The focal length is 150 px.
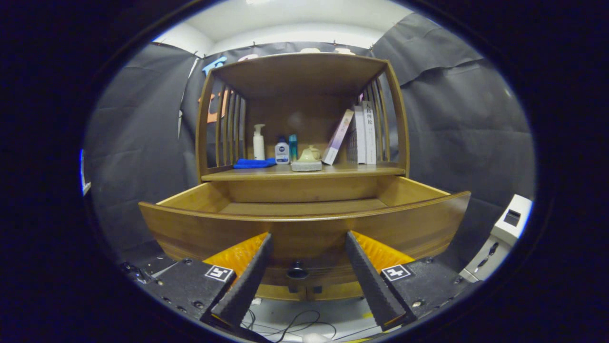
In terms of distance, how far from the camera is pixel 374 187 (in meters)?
0.487

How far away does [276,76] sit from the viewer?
1.431ft

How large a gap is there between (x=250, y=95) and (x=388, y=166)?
2.171ft

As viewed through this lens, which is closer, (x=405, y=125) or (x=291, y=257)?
(x=291, y=257)

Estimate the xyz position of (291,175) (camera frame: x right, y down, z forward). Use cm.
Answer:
(-3.9, 0.4, 35.5)

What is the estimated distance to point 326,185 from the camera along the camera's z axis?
480 millimetres

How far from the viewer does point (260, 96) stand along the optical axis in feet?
2.009

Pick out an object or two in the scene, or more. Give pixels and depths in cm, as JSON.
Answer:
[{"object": "soft blue cloth", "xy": [254, 163], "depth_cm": 54.1}, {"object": "glossy plastic pump bottle", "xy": [259, 142], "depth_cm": 59.8}, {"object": "countertop", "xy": [304, 172], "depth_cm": 36.6}, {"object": "pulled-out drawer", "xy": [304, 228], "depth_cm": 13.8}]

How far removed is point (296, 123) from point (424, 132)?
777 millimetres

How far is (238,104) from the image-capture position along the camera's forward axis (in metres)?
0.551

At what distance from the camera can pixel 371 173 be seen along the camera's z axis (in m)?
0.341

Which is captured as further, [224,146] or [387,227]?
[224,146]

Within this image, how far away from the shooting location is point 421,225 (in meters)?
0.143

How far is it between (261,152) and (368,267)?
23.72 inches

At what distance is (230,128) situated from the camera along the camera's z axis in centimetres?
51.6

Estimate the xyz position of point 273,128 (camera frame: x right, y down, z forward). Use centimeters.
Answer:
(-16.4, -23.8, 66.6)

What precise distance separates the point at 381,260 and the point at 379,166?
0.422m

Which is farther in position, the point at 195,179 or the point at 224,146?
the point at 195,179
